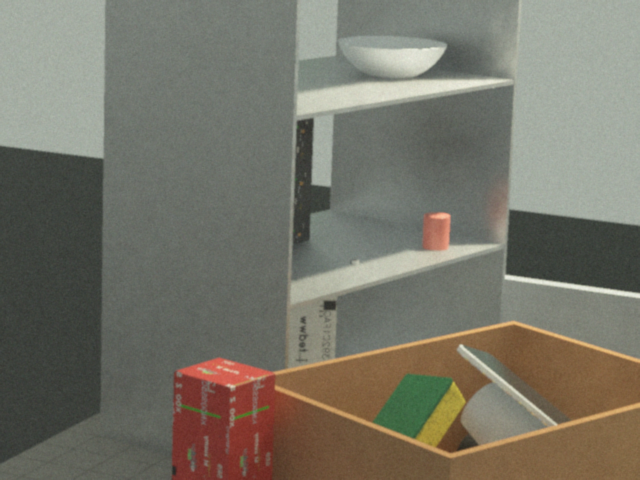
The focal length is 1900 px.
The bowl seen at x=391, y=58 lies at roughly 2.31 meters from the camera.
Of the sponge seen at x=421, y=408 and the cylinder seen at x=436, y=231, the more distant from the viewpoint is the cylinder.
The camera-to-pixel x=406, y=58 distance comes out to 2.31 meters.
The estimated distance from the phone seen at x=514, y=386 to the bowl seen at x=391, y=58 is 0.51 meters.
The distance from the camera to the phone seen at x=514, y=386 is 1.98 meters.
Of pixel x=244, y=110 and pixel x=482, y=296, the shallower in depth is pixel x=244, y=110.
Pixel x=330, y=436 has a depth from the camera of 1.87 meters.
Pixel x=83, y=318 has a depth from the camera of 5.12 meters.
